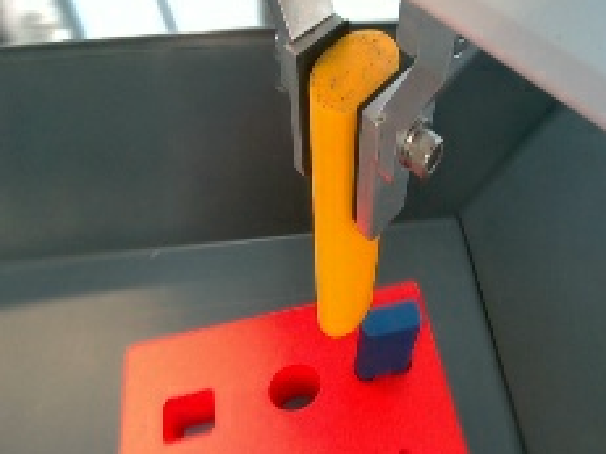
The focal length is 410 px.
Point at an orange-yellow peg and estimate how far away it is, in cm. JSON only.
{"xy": [363, 61], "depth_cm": 13.4}
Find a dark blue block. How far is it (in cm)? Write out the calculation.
Location: (389, 334)
Edge pixels: (382, 374), (393, 306)
Apparent span = √((393 − 382)² + (374 − 306)²) = 69 px
True span ≈ 4.6 cm
Distance = focal length × true span / apparent span = 410 × 4.6 / 69 = 27.3 cm
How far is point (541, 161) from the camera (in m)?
0.368
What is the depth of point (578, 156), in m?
0.342
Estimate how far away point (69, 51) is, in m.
0.305
